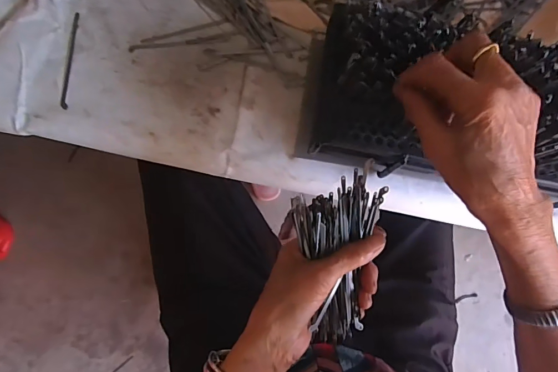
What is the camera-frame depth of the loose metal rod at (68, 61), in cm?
41.7
